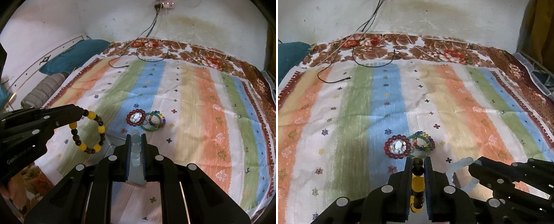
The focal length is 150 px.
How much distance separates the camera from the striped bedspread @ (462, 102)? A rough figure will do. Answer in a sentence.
The distance from the camera to the striped bedspread @ (462, 102) comes out to 536 millimeters.
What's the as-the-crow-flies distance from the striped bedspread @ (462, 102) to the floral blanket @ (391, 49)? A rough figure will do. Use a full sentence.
The estimated distance from the floral blanket @ (391, 49) to the striped bedspread @ (462, 102) is 561 millimeters.
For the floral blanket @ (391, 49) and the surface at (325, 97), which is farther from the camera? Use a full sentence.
As for the floral blanket @ (391, 49) and the surface at (325, 97), the farther away is the floral blanket @ (391, 49).
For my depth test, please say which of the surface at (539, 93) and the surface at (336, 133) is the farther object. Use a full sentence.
Ranking the surface at (539, 93) and the surface at (336, 133) by depth, the farther comes out as the surface at (539, 93).
